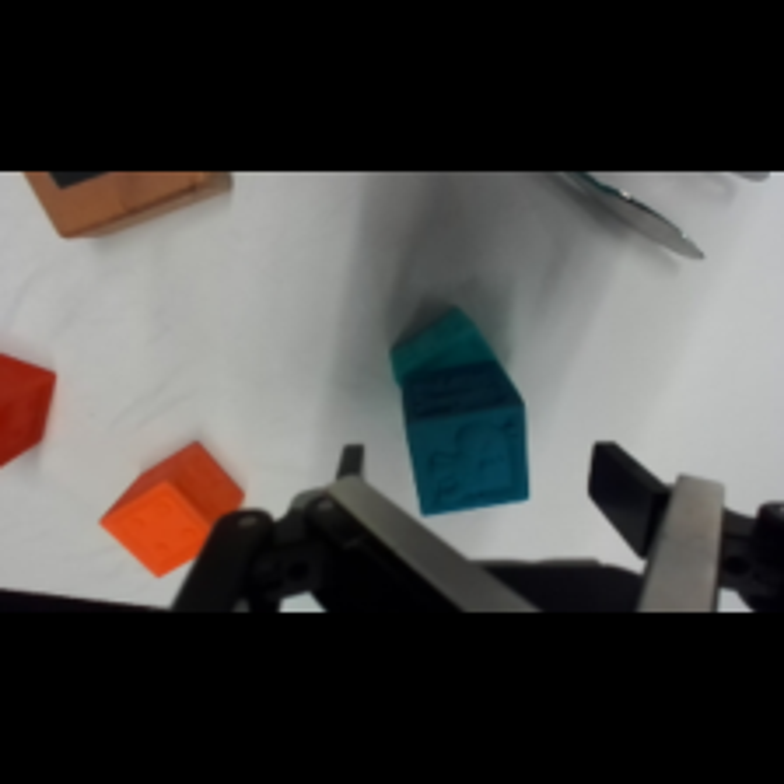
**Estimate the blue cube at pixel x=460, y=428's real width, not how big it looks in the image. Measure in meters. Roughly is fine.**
0.05 meters

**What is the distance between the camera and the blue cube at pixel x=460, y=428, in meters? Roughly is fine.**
0.19 meters

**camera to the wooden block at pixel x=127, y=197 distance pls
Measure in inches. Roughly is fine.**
8 inches

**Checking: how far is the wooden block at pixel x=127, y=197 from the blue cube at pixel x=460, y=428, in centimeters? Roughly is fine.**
20 centimeters

